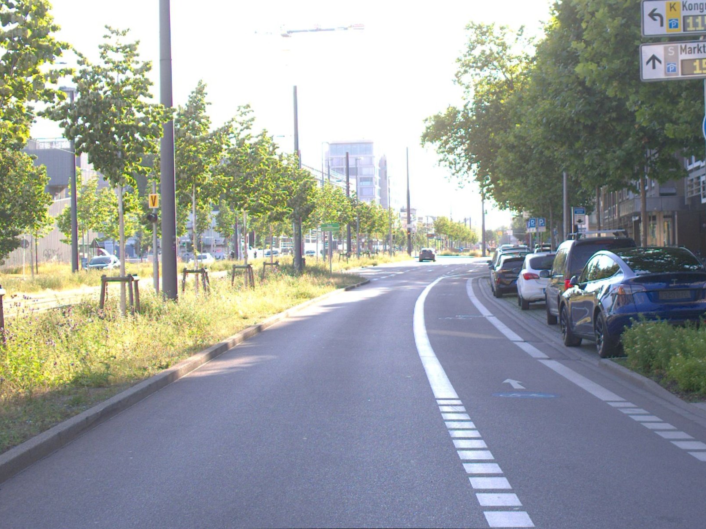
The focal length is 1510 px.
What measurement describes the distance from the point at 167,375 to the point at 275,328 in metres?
12.8

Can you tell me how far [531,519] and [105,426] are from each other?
5.42 metres

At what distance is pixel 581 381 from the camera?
732 inches

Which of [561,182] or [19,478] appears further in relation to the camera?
[561,182]

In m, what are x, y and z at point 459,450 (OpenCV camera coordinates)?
(0.81, 1.41, 11.48)

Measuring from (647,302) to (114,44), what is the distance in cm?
1100

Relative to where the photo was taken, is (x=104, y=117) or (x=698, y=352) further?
(x=104, y=117)

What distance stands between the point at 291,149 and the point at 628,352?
3805 cm

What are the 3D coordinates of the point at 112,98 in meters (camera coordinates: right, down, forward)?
(-4.21, -2.89, 26.49)

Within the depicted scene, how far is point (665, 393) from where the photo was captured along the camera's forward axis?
16.8 meters

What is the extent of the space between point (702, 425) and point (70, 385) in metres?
6.56

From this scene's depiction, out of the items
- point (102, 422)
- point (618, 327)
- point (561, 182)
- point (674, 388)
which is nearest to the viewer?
point (102, 422)

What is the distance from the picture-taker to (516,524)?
830cm

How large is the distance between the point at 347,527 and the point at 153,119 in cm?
1931

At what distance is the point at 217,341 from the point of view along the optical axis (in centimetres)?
2329

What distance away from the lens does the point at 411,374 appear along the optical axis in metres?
19.0

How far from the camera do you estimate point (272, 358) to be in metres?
22.0

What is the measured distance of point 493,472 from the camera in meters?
10.3

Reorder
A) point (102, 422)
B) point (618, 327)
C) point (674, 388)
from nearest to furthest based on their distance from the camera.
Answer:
point (102, 422) → point (674, 388) → point (618, 327)

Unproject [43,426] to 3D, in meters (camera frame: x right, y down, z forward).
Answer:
(-2.42, 1.25, 11.82)

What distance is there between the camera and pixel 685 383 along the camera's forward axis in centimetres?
1748

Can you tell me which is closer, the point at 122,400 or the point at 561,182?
the point at 122,400

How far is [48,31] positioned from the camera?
56.0ft
